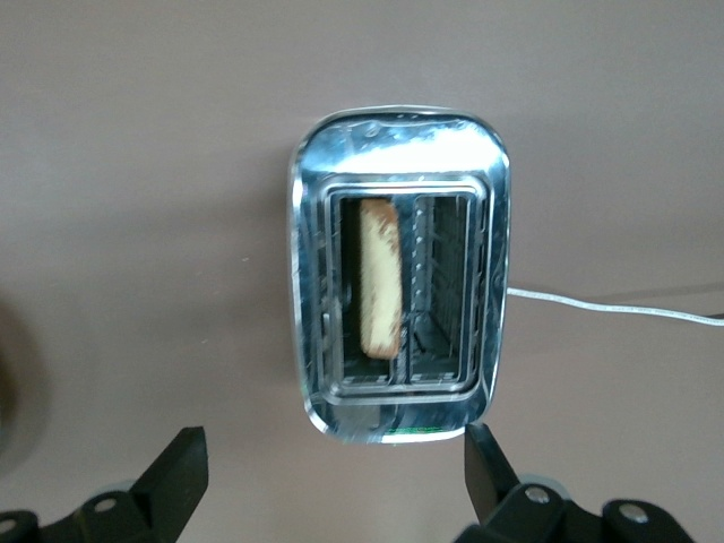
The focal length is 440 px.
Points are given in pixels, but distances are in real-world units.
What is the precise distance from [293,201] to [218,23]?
0.824 ft

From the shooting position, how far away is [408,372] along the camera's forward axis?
0.328m

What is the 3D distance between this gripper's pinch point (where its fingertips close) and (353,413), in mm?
174

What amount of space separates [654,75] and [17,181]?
671 millimetres

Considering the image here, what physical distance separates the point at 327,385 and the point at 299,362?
0.091 feet

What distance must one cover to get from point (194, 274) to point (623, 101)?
498mm

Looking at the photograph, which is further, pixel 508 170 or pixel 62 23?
pixel 62 23

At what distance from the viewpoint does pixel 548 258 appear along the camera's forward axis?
49.8 cm

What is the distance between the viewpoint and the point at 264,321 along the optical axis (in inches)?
19.68

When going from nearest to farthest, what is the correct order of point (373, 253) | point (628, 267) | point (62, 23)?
point (373, 253) < point (62, 23) < point (628, 267)

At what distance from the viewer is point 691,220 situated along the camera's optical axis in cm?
49.5

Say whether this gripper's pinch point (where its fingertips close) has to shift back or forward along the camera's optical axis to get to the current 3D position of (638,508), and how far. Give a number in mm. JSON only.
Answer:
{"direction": "back", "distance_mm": 69}

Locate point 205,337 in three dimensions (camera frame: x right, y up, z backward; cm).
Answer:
(-18.3, -7.4, -50.1)

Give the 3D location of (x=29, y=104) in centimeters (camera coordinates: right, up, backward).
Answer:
(-33.2, 16.7, -43.0)

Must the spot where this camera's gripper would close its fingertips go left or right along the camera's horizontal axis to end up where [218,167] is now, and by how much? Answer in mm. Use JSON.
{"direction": "left", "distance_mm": 141}

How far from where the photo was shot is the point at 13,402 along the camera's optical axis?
0.508 meters

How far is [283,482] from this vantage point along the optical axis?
55.6 cm

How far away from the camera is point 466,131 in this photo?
28.7cm

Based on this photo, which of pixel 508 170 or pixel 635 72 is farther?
pixel 635 72

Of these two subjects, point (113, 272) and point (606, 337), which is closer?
point (113, 272)

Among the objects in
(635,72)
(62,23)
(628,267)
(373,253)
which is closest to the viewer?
(373,253)

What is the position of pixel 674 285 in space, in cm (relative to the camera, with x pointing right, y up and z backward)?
(36.8, -1.5, -51.4)

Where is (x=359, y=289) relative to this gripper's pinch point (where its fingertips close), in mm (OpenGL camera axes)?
(7, 48, -156)

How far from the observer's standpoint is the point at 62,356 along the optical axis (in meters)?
0.498

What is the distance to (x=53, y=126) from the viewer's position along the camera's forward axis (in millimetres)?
436

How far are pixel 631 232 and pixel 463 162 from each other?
318 mm

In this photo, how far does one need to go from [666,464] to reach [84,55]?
0.837m
